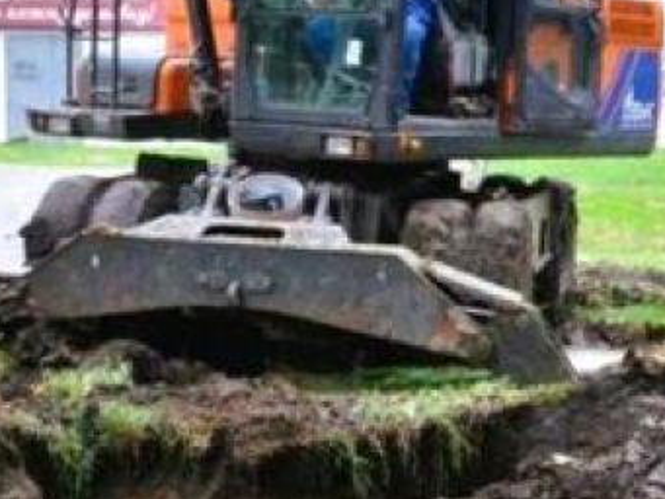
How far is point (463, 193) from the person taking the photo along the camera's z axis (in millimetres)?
12134

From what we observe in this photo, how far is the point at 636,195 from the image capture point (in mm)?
27227

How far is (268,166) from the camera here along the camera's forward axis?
1154cm

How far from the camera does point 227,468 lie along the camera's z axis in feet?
29.0

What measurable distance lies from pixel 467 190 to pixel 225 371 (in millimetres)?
2444

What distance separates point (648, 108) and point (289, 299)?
188 inches

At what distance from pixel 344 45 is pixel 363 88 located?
0.26 metres

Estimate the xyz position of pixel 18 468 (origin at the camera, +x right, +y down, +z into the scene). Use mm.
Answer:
(-1291, 901, 8552)

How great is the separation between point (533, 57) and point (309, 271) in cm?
264

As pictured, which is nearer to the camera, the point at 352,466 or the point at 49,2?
the point at 352,466

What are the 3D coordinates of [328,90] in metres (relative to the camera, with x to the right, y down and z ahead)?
(-0.02, -0.83, 11.10)

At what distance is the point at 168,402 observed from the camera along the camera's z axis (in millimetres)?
9237

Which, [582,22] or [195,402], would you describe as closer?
[195,402]

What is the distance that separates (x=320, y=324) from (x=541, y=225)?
2742mm

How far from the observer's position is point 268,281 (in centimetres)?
980

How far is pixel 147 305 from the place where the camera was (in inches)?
394

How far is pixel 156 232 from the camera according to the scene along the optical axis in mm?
10197

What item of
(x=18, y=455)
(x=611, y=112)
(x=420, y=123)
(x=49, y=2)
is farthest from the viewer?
(x=49, y=2)

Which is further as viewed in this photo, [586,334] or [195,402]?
[586,334]

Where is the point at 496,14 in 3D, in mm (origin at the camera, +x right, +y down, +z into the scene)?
(903, -1297, 11732)

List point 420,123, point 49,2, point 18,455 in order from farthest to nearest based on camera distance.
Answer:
point 49,2
point 420,123
point 18,455

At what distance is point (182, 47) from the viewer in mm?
12697

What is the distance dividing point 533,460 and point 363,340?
4.01 ft
